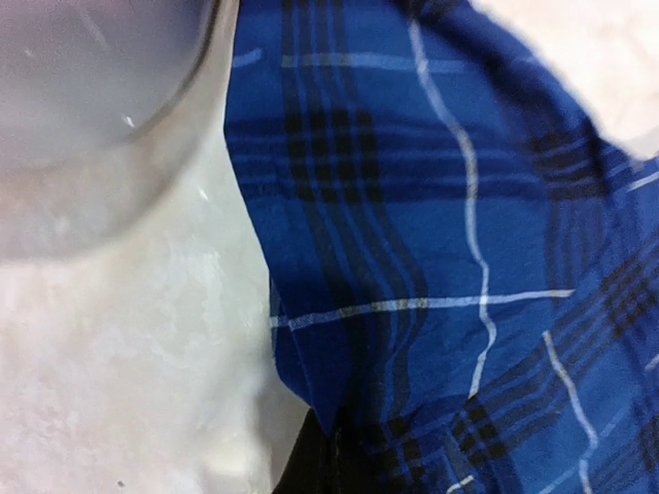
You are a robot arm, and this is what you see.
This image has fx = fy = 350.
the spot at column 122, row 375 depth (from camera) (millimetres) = 140
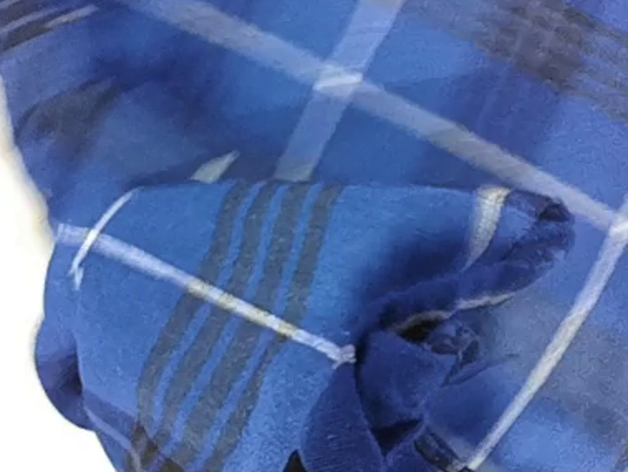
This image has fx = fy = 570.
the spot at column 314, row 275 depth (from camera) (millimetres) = 111
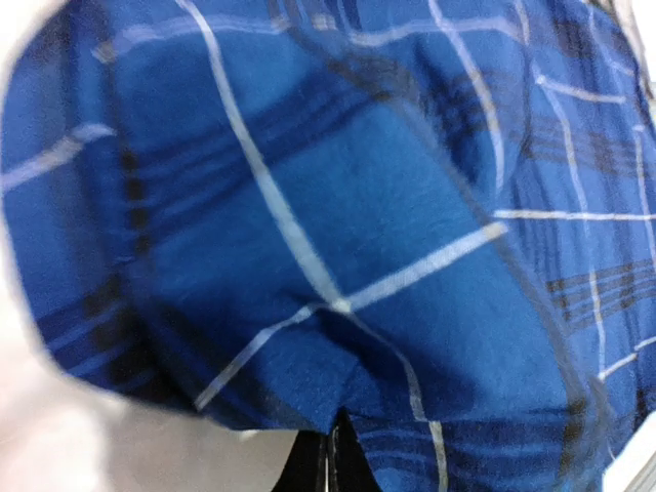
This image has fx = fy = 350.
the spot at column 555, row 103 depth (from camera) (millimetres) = 198
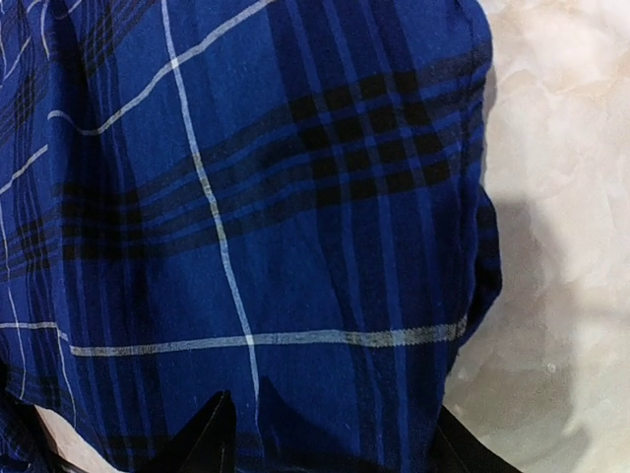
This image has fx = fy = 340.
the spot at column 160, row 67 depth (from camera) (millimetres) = 115
